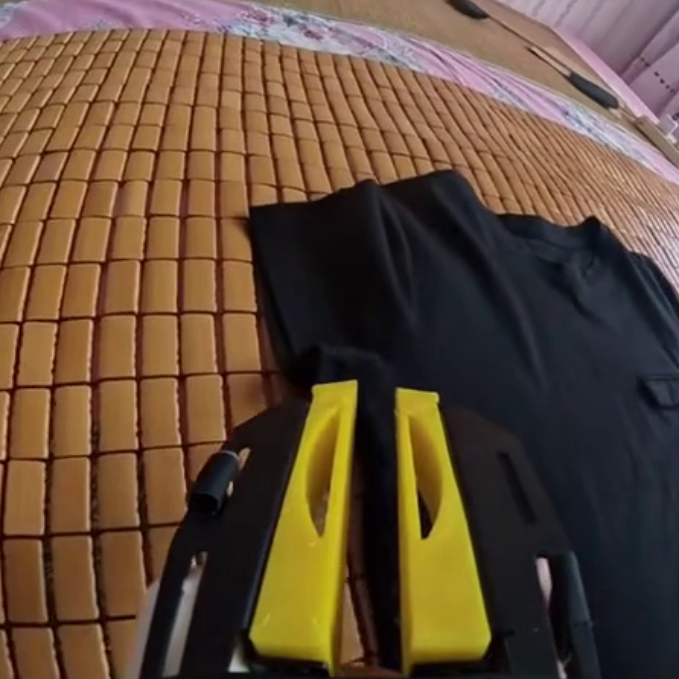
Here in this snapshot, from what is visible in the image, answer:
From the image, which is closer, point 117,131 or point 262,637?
point 262,637

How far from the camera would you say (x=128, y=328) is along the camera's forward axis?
25.1 centimetres

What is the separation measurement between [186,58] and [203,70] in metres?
0.040

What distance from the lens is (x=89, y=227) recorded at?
28.3 centimetres

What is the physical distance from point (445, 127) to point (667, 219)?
52.2 centimetres

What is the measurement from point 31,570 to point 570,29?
2.302 m

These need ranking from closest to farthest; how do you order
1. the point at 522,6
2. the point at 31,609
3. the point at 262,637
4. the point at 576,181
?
the point at 262,637
the point at 31,609
the point at 576,181
the point at 522,6

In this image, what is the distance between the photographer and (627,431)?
0.331 meters

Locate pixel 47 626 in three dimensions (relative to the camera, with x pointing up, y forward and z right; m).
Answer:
(-0.130, 0.151, -0.145)

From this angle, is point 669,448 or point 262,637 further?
point 669,448

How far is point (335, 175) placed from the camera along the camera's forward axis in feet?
1.313

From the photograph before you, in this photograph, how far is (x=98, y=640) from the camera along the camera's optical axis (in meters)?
0.156

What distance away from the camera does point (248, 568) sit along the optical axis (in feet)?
0.225

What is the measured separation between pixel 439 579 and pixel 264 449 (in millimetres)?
49

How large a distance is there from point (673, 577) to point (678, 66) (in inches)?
85.66

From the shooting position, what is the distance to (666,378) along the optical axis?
383 millimetres

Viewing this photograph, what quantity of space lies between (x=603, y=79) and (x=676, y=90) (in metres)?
0.672

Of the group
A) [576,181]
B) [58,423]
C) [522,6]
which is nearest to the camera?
[58,423]

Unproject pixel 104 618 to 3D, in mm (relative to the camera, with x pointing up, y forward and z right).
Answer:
(-129, 163, -117)

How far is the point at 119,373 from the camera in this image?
23.4cm

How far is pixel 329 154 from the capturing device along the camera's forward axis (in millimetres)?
416

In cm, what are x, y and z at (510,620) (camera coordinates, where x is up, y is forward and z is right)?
(-4.5, 5.6, 2.7)

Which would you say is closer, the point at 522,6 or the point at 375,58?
the point at 375,58
